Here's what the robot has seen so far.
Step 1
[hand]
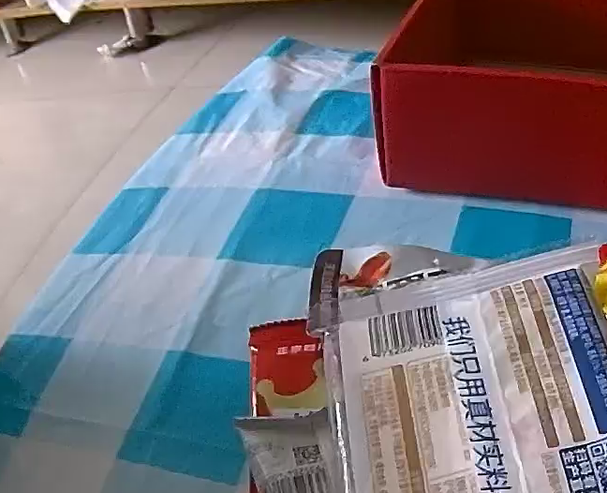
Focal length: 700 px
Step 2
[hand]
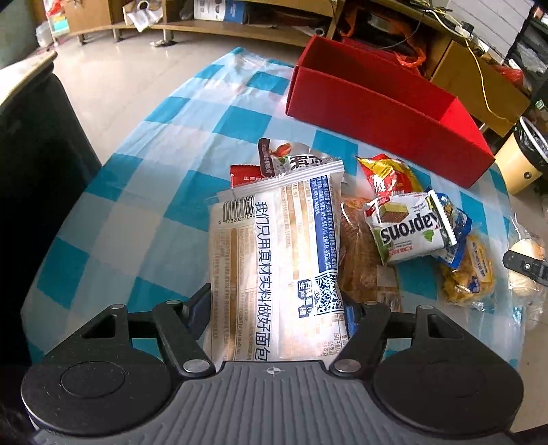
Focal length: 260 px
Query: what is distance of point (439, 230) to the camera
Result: Around 0.184 m.
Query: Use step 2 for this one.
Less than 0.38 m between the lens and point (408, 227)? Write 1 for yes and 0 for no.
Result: 1
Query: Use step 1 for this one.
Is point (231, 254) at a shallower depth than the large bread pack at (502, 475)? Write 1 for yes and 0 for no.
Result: 0
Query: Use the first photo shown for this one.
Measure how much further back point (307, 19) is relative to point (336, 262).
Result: About 0.885 m.
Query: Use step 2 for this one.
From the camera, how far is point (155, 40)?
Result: Its depth is about 0.872 m.
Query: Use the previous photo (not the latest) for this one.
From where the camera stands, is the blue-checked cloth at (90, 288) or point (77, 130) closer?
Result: Pretty sure it's the blue-checked cloth at (90, 288).
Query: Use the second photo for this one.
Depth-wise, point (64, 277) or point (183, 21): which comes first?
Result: Should be point (64, 277).
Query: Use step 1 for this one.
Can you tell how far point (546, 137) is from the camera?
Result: Close to 0.307 m.
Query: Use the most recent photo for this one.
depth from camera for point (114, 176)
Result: Looks like 0.222 m.
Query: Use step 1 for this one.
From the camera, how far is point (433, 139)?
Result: It's about 0.328 m away.
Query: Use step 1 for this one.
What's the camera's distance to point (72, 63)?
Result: It's 1.316 m away.
